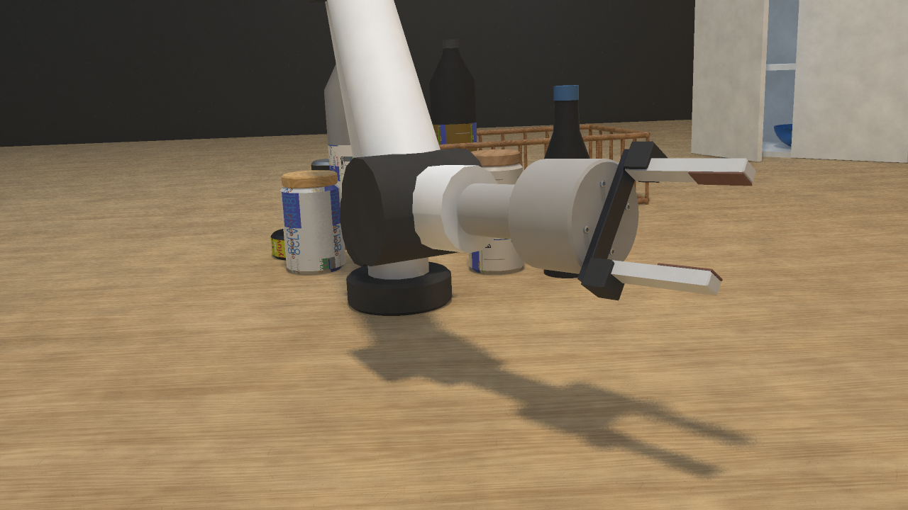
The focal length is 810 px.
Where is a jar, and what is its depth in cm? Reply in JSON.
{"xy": [312, 222], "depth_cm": 104.0}
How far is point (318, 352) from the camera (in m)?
0.76
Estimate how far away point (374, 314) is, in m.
0.87
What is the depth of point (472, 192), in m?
0.61
